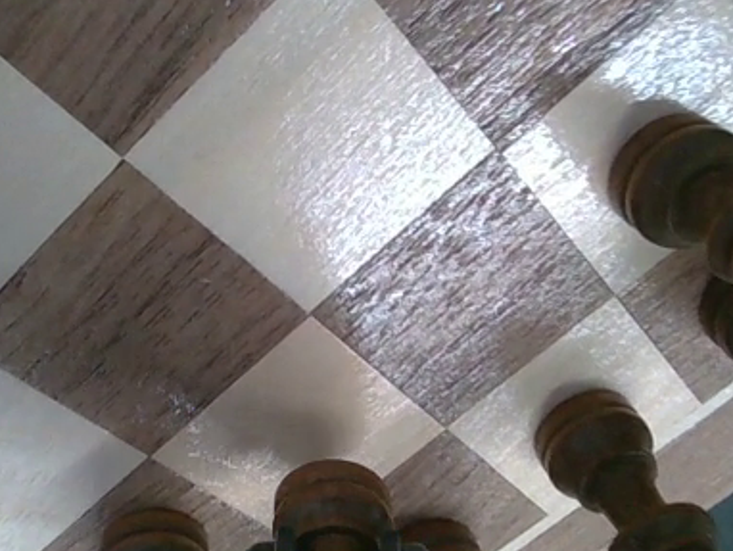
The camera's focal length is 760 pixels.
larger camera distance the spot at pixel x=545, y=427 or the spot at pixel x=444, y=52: spot at pixel x=545, y=427
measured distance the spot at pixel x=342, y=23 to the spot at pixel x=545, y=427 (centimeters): 6.7
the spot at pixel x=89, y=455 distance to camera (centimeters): 9.9
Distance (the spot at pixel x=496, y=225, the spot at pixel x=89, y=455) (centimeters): 6.2
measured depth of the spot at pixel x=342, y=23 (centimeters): 7.9
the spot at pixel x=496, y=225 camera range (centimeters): 9.6
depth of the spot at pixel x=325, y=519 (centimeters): 9.1
